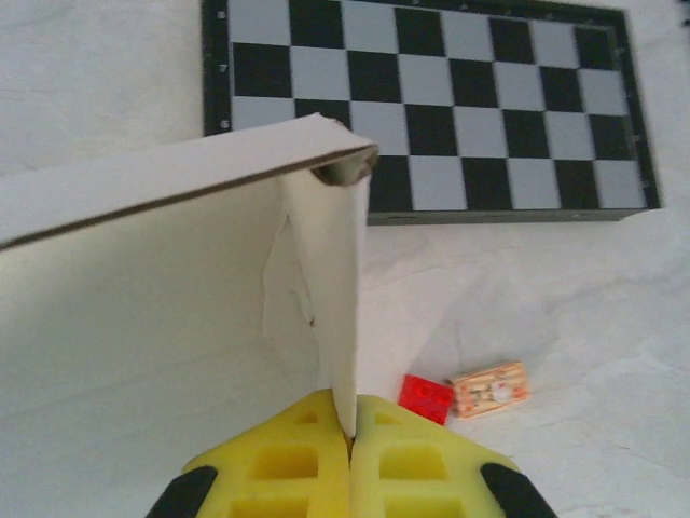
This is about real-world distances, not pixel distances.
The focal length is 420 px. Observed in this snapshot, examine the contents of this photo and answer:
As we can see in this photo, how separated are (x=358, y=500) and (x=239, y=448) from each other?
0.075 feet

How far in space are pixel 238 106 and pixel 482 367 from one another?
0.261 m

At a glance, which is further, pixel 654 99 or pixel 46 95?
pixel 654 99

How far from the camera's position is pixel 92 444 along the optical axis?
0.820 ft

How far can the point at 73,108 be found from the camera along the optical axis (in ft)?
0.958

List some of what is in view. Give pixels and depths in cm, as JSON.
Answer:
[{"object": "tan printed card", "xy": [491, 389], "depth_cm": 31.3}]

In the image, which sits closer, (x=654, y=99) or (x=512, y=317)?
(x=512, y=317)

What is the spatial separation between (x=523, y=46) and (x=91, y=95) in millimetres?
330

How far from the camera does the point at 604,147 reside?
0.340 meters

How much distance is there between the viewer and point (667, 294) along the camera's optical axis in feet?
1.250

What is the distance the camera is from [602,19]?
1.185 feet

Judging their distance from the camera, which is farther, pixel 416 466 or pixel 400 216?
pixel 400 216

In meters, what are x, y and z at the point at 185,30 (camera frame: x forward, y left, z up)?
(0.319, 0.117, 0.175)

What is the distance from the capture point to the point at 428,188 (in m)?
0.298

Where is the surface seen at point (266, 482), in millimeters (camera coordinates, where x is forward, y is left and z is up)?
(60, 10, -32)

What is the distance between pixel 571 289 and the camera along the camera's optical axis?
0.359m

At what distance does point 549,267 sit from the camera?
35.7cm

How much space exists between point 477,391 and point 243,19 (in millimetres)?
310
